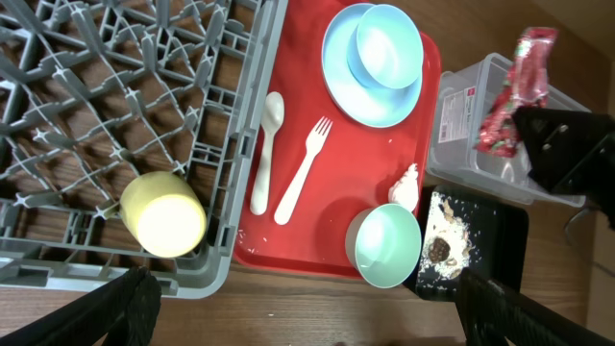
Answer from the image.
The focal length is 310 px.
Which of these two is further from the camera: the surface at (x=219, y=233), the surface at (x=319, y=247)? the surface at (x=319, y=247)
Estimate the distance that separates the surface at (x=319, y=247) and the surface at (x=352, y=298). 99 mm
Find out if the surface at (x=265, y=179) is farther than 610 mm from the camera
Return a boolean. false
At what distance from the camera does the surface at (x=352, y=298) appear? 465 mm
